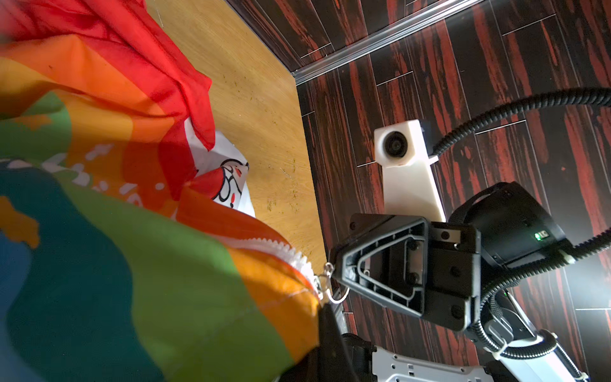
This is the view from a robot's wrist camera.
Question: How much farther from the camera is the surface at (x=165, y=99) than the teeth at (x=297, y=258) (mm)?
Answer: 119 mm.

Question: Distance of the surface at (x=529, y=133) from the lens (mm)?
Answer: 550 mm.

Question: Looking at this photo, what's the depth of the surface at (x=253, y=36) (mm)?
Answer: 539 mm.

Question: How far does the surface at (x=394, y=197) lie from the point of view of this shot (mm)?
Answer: 190 mm.

